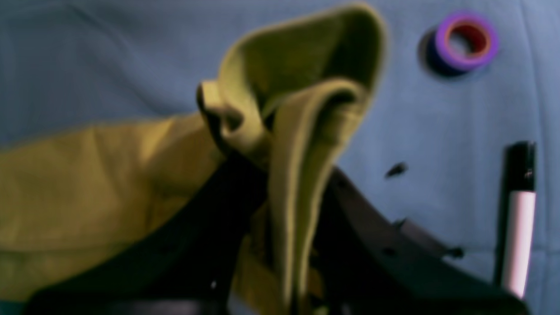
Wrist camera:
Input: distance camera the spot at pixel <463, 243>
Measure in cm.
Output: Depth: 20.4 cm.
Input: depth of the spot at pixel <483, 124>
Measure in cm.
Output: About 21.1 cm from the camera.
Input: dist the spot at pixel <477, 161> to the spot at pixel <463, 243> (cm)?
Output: It's about 7.0 cm.
